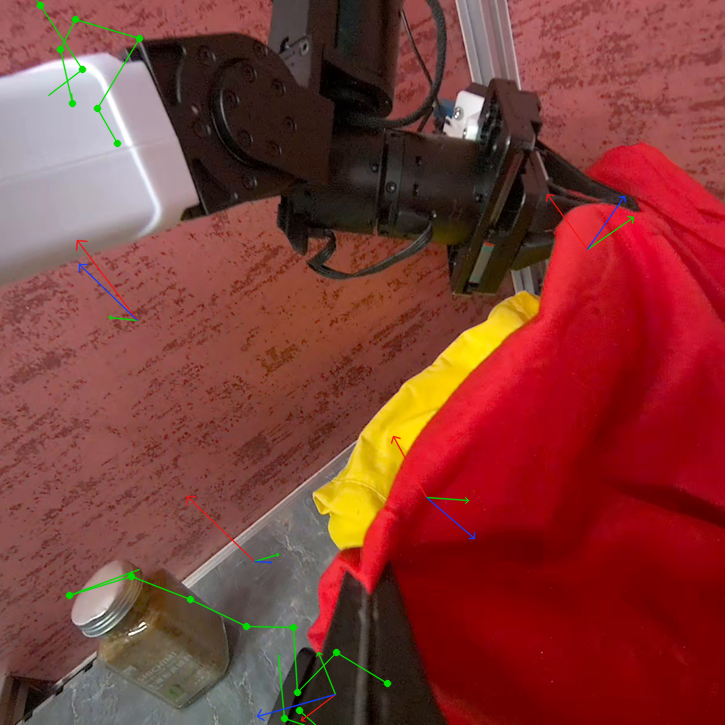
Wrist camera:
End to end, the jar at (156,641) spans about 123 mm.
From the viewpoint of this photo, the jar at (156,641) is 282 mm away.
